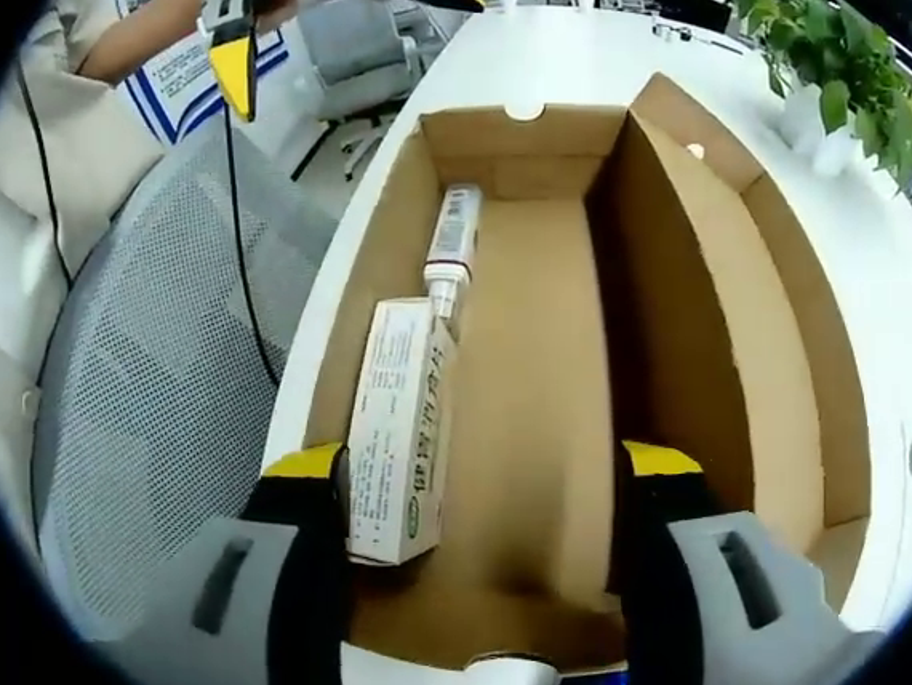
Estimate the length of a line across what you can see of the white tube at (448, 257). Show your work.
True size ~ 2.8 cm
Edges: (427, 255), (470, 261)
Size in the image = sqrt((470 - 427)**2 + (261 - 255)**2) = 43 px
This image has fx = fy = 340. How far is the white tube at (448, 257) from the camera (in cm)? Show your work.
Distance = focal length * true size / size in the image = 340 * 2.8 / 43 = 22.1 cm
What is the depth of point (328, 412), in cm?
11.7
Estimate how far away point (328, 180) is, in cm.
164.6
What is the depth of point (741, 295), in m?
0.122
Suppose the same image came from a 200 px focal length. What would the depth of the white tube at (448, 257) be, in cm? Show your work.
Distance = focal length * true size / size in the image = 200 * 2.8 / 43 = 13.0 cm
